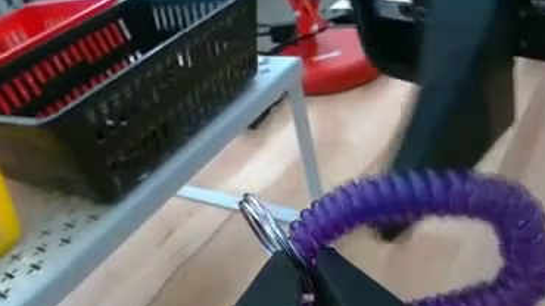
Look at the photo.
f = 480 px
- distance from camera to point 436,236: 34.0cm
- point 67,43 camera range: 28.8cm
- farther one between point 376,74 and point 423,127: Point 376,74
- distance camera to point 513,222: 9.9cm
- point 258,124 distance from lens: 54.9cm
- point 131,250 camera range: 40.8cm
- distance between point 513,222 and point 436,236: 25.4cm
